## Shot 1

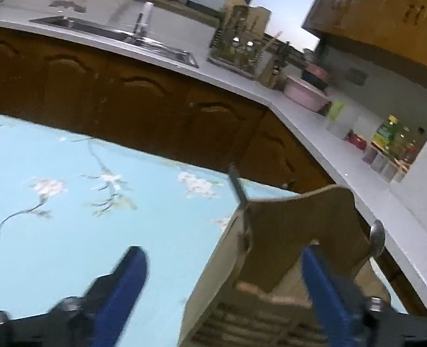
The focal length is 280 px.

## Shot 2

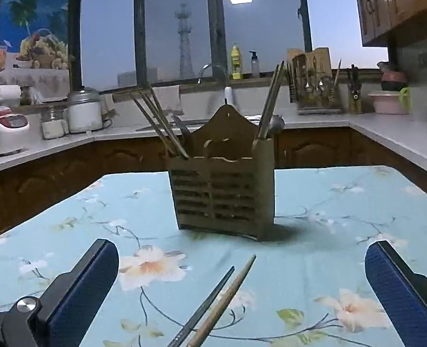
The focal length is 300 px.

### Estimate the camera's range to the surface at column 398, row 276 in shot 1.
47 cm.

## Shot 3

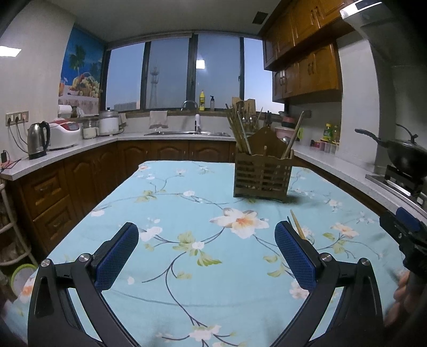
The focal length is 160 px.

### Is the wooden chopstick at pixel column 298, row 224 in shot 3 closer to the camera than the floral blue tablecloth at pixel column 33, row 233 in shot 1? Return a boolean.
False

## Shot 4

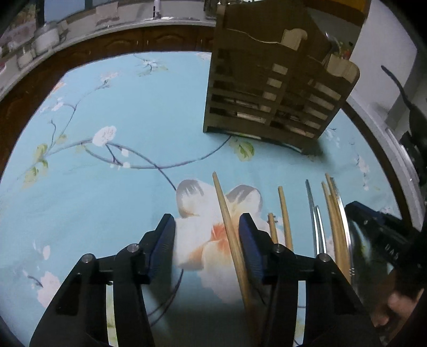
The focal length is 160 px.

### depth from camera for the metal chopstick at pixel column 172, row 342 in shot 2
23 cm.

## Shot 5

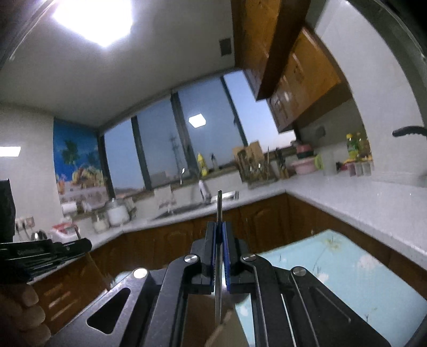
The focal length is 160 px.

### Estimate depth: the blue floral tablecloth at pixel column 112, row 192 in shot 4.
13 cm.

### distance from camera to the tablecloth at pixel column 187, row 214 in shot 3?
34 cm.

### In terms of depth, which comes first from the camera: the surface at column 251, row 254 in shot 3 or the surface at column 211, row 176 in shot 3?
The surface at column 251, row 254 in shot 3.

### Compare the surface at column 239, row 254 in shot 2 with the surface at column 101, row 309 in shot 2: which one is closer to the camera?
The surface at column 101, row 309 in shot 2.

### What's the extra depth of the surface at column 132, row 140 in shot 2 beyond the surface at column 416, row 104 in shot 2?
53 cm.

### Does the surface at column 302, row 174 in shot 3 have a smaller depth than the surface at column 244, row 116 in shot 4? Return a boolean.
False

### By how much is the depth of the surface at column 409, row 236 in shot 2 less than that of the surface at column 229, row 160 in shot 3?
113 cm.

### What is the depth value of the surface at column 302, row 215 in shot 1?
22 cm.

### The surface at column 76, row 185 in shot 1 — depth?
35 cm.

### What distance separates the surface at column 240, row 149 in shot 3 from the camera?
39 cm.

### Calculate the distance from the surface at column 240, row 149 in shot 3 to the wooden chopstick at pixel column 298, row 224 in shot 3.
22 cm.

